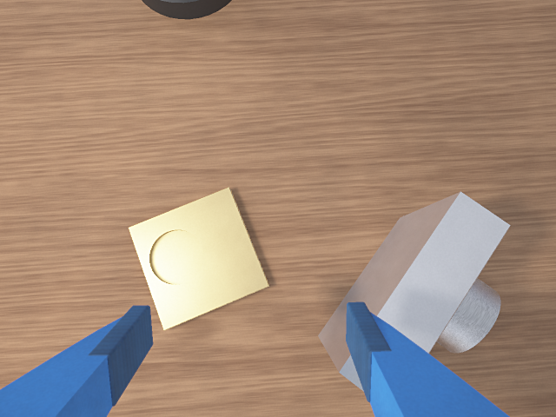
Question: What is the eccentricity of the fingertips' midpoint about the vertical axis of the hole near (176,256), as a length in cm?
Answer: 6 centimetres.

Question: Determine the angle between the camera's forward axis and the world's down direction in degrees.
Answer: 10°.

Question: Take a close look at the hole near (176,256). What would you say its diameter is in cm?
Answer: 4 centimetres.

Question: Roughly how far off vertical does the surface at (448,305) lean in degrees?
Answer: 90°.

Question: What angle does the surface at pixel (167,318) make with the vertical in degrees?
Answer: 90°.

